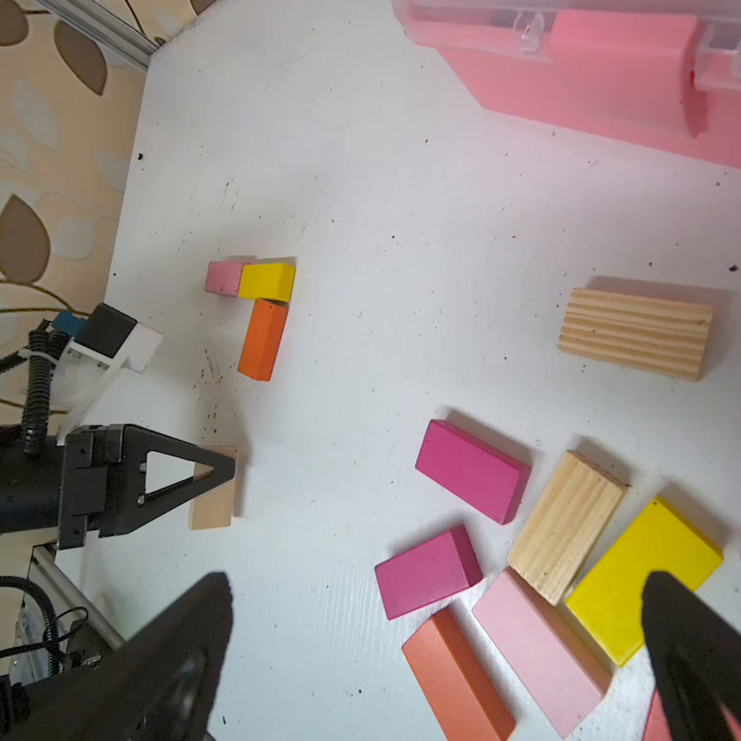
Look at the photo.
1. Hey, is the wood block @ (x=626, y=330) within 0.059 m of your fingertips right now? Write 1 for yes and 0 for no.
0
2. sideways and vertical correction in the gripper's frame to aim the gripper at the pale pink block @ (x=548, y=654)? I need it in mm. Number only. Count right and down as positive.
52, 104
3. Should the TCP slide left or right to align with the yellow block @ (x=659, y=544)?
right
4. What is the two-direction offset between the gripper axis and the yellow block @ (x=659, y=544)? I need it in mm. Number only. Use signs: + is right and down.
93, 49
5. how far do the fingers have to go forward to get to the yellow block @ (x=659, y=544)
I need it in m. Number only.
0.059
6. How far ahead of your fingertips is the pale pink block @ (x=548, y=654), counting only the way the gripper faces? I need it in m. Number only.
0.050
